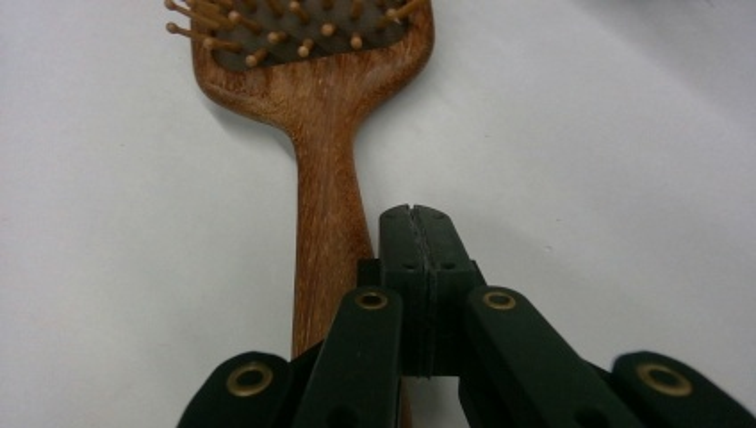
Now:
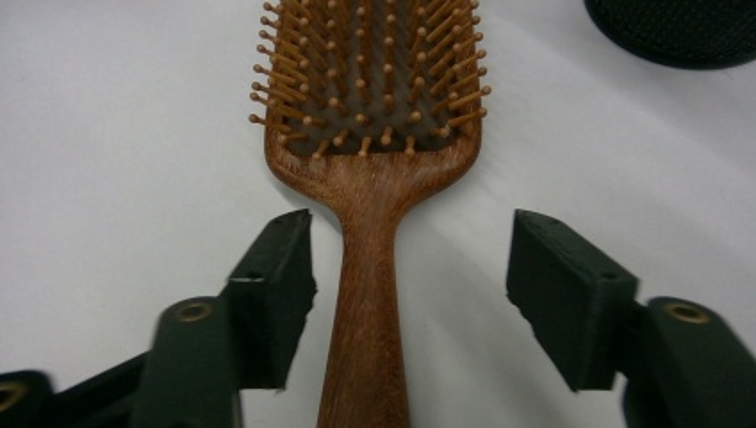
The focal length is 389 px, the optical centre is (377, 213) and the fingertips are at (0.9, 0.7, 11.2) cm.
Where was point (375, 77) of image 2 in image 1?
out of view
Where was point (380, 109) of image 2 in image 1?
[318, 2]
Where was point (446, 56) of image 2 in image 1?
out of view
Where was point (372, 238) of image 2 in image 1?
[327, 147]
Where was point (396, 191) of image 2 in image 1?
[348, 95]
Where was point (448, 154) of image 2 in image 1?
[400, 49]
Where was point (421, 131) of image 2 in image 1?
[367, 24]
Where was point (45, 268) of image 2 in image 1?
out of view
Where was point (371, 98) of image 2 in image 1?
out of view
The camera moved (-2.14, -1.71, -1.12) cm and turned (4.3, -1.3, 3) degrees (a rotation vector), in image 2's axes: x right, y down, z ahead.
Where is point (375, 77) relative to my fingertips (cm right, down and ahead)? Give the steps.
In image 1: out of view, so can't triangulate
Estimated depth ≈ 13.9 cm
Right of the camera = (x - centre x) · depth / focal length = (375 - 377) · 13.9 / 389 = -0.1 cm
Down from the camera = (y - centre y) · depth / focal length = (77 - 213) · 13.9 / 389 = -4.9 cm
Offset = (right, down, depth) - fingertips = (-0.1, -4.9, 13.9) - (0.9, 0.7, 11.2) = (-1.0, -5.6, 2.7) cm
Between the fingers? no
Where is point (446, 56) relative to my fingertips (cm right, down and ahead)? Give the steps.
In image 1: out of view, so can't triangulate
Estimated depth ≈ 13.0 cm
Right of the camera = (x - centre x) · depth / focal length = (446 - 377) · 13.0 / 389 = 2.3 cm
Down from the camera = (y - centre y) · depth / focal length = (56 - 213) · 13.0 / 389 = -5.2 cm
Offset = (right, down, depth) - fingertips = (2.3, -5.2, 13.0) - (0.9, 0.7, 11.2) = (1.4, -5.9, 1.8) cm
Between the fingers? no
